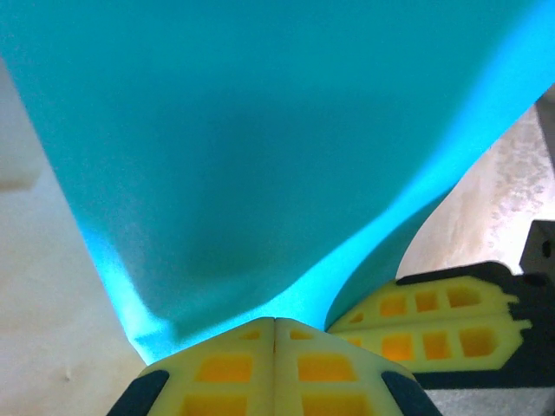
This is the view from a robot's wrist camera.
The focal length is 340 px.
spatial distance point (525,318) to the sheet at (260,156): 3.5 inches
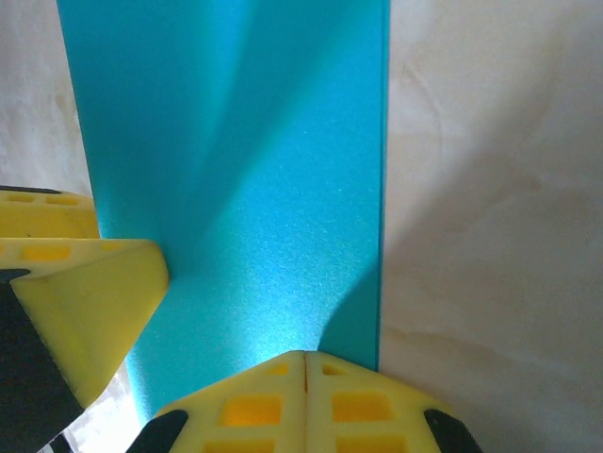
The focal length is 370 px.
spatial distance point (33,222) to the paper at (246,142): 3.1 inches
